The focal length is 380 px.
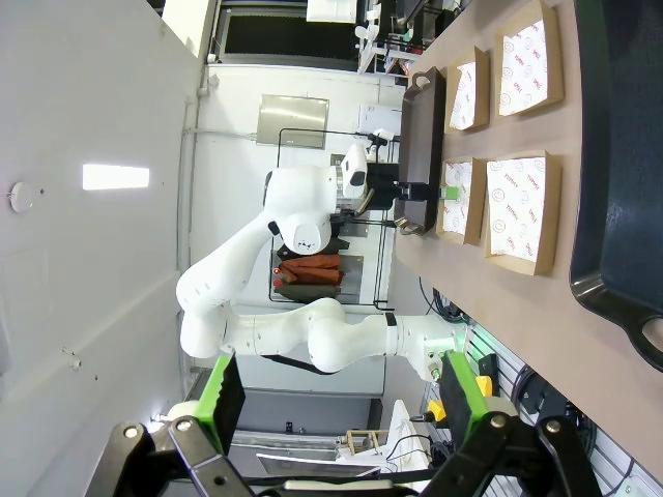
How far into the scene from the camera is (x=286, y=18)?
4.274 meters

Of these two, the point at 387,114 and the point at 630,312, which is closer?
the point at 630,312

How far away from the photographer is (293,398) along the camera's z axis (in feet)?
14.810

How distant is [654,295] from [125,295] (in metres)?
3.342

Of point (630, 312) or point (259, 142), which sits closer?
point (630, 312)

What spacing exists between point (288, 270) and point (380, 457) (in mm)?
2989

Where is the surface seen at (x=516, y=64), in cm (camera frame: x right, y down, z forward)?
(26.1, -27.4, 44.2)

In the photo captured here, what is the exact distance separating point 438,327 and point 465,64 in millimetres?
648

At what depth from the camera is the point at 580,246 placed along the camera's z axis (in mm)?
309

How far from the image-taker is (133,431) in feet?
0.288

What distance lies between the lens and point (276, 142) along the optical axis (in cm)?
435.6

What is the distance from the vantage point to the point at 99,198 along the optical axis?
7.682 ft

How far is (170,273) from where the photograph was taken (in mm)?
3892

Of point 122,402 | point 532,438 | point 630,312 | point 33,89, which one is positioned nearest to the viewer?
point 532,438

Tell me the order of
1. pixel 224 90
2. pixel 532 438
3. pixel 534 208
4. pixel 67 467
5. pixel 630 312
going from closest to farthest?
pixel 532 438
pixel 630 312
pixel 534 208
pixel 67 467
pixel 224 90

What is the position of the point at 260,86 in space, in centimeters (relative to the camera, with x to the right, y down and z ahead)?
(-90.3, -212.0, 428.3)

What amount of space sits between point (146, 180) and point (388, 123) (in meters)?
2.860

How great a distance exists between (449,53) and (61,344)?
2541 millimetres

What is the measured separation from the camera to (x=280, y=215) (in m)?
0.658

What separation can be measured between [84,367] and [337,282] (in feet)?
8.826

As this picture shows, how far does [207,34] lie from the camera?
3996 millimetres

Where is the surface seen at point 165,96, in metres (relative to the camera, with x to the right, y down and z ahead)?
(-1.666, -1.589, 3.235)

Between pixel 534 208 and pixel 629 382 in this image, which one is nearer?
pixel 629 382
